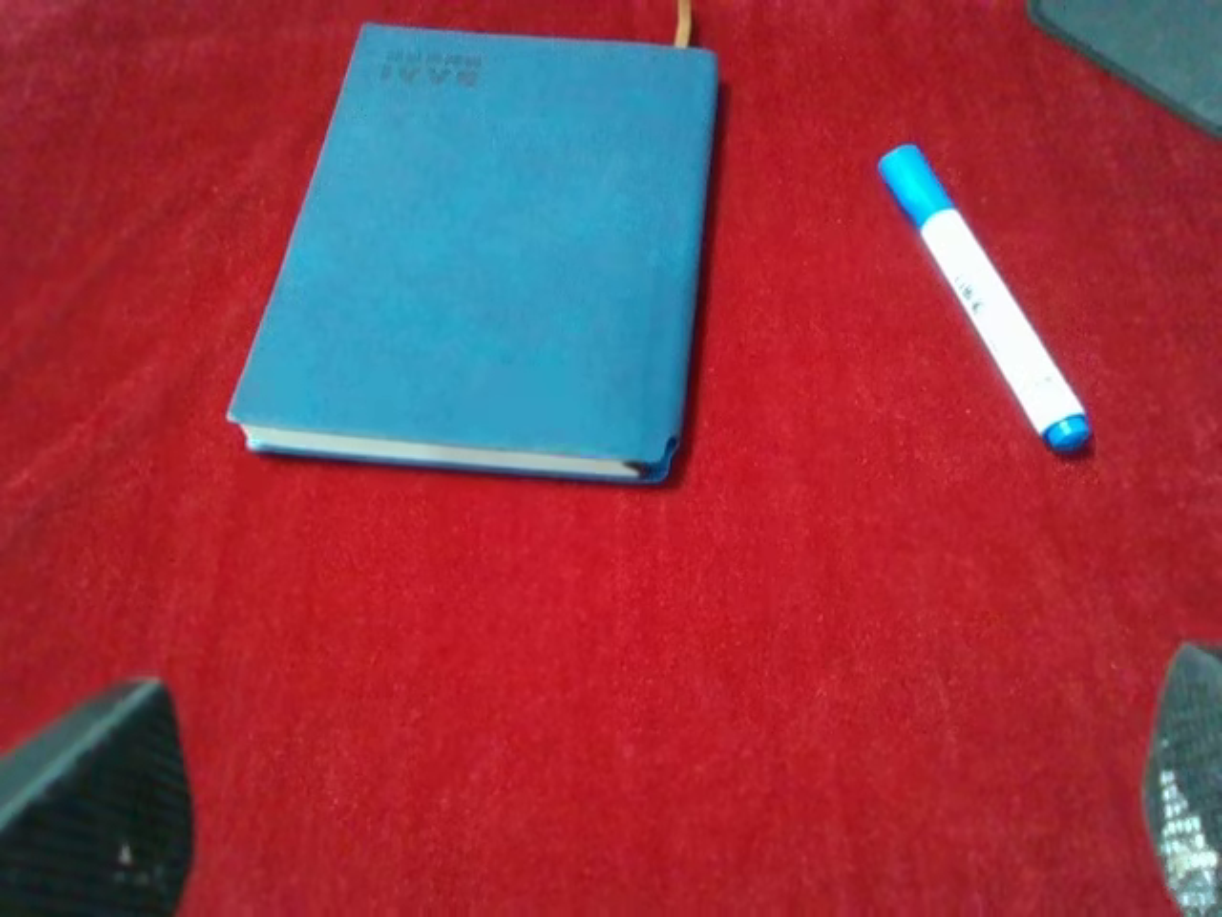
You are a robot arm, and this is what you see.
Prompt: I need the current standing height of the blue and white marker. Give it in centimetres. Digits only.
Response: 1.9

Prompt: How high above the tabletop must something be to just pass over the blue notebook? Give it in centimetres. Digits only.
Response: 1.7

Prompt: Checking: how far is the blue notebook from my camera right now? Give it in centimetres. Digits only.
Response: 42.6

